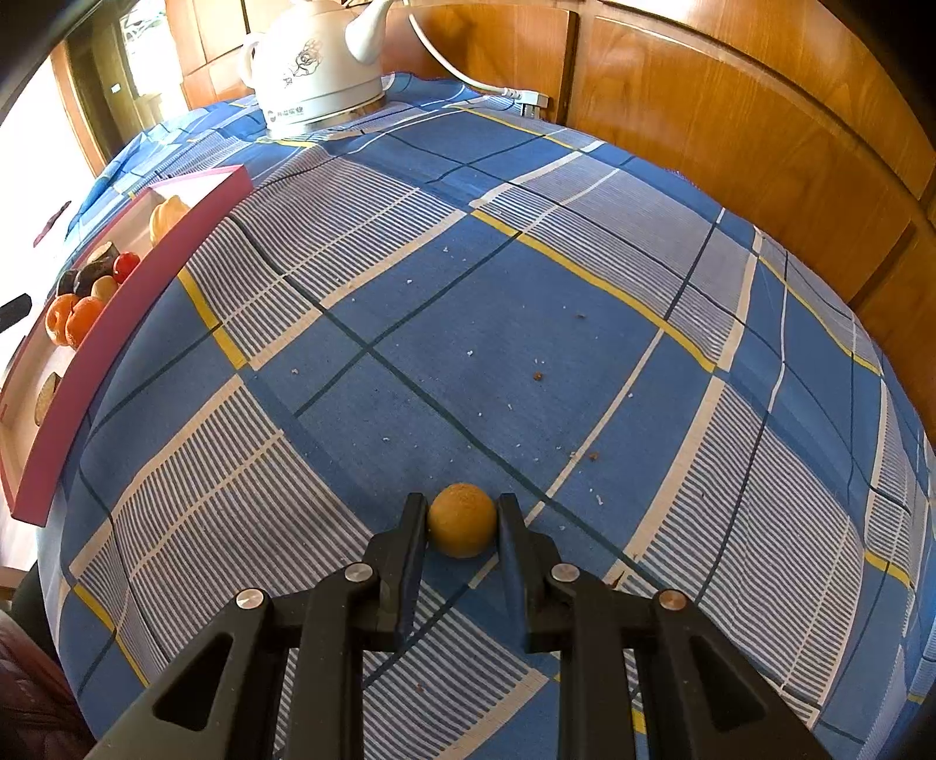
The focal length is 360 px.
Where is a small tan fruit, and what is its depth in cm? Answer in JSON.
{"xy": [461, 520], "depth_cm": 10.6}
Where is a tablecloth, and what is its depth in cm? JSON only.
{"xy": [526, 292], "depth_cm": 17.0}
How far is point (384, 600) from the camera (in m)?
0.070
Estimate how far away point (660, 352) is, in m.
0.156
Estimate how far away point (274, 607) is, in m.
0.066
